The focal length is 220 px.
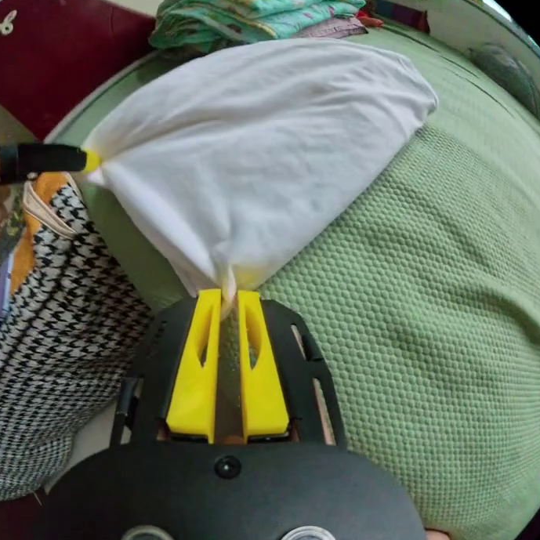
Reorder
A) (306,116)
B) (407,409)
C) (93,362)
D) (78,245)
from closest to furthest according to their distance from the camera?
(407,409), (306,116), (78,245), (93,362)

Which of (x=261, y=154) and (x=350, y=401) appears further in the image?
(x=261, y=154)

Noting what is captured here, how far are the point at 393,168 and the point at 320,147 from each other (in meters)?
0.083

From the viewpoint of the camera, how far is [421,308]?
16.2cm

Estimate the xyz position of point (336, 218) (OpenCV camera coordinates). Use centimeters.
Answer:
(6.2, -4.8, 19.9)

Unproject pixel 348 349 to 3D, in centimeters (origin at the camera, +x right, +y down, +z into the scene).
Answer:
(6.4, 6.0, 16.3)

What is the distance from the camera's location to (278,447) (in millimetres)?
45

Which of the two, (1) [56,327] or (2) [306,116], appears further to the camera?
(1) [56,327]

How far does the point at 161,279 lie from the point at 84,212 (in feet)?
0.743

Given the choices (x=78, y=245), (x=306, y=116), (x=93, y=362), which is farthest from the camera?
(x=93, y=362)

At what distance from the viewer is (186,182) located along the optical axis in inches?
7.44

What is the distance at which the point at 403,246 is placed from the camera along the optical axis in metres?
0.180

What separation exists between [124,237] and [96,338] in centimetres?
31.4

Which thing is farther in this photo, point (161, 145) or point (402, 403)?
point (161, 145)

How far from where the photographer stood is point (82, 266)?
0.294 m

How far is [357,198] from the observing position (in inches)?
7.86

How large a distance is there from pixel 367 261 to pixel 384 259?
0.016m

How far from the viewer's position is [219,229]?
0.601 ft

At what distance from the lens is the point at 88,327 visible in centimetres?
34.4

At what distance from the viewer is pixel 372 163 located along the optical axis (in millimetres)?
194

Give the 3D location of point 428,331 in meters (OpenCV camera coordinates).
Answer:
(0.135, 0.046, 0.156)

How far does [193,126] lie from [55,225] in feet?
0.958

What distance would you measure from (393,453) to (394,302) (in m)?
0.128
